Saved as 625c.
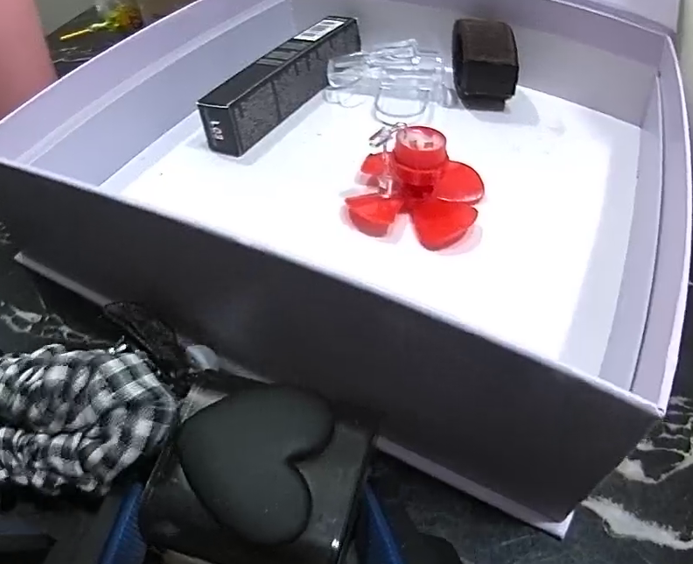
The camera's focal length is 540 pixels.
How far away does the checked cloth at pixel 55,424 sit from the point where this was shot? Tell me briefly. 10.0 centimetres, roughly.
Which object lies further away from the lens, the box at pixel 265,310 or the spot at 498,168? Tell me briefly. The spot at 498,168, I'd say.
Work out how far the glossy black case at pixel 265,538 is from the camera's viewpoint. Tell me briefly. About 9.0 centimetres from the camera.
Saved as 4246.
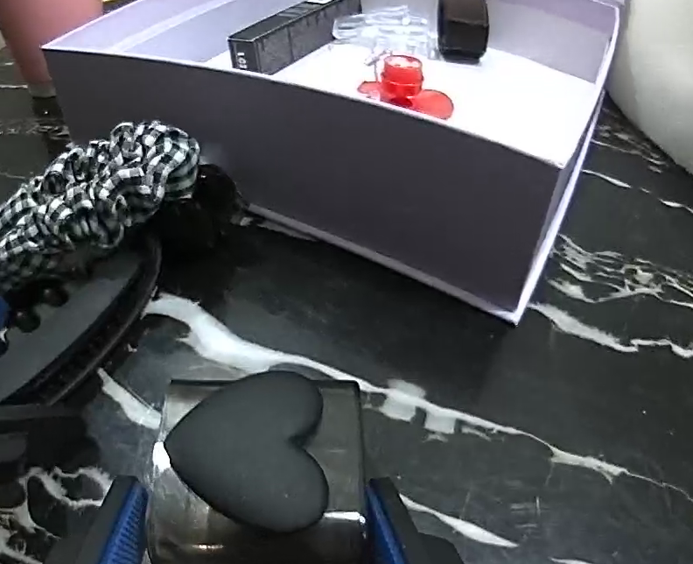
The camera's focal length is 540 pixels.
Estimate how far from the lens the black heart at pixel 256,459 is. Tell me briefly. 9.6 centimetres.
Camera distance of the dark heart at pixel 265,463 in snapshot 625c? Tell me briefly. Depth: 9.8 centimetres.
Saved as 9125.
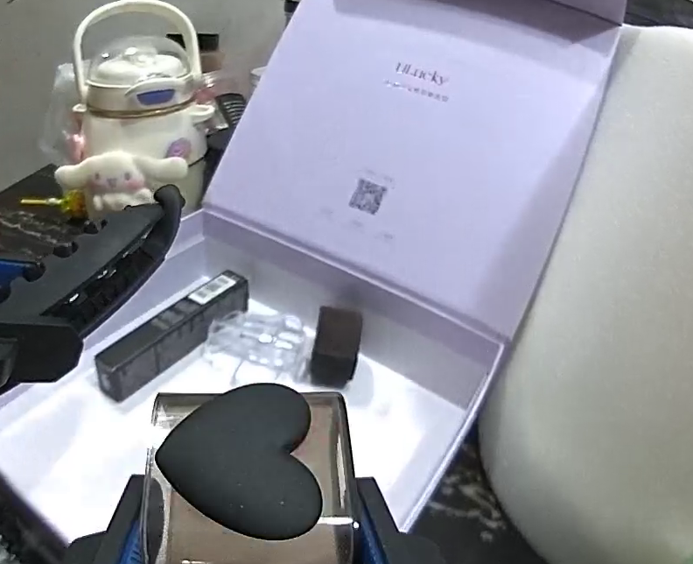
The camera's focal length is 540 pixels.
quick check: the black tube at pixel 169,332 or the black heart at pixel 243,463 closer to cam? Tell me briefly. The black heart, it seems.
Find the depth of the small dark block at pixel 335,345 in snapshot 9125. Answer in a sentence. The camera is 30.0 centimetres from the small dark block at pixel 335,345 in snapshot 9125.
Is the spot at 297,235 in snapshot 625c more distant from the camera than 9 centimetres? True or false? True
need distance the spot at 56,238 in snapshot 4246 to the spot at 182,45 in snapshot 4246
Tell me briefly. Best guess: 18.1 centimetres.
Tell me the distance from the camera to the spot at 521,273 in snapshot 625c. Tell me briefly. Maybe 17.9 centimetres.
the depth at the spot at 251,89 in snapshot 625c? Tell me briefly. I'd say 22.1 centimetres.
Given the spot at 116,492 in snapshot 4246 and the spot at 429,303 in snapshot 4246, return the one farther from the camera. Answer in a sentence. The spot at 429,303 in snapshot 4246 is the more distant one.
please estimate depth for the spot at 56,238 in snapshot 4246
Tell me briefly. 14.7 centimetres, roughly.
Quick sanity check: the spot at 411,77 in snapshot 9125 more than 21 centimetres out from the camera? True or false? True
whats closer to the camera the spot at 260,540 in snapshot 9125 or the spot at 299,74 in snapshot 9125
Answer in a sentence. It looks like the spot at 260,540 in snapshot 9125 is nearer.
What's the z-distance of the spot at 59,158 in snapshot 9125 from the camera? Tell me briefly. About 40.8 centimetres from the camera.
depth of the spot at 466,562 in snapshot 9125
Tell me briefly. 23.7 centimetres or so.
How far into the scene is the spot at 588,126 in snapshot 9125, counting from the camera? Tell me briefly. I'd estimate 29.1 centimetres.
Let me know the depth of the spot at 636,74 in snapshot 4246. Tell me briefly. Roughly 25.7 centimetres from the viewpoint.
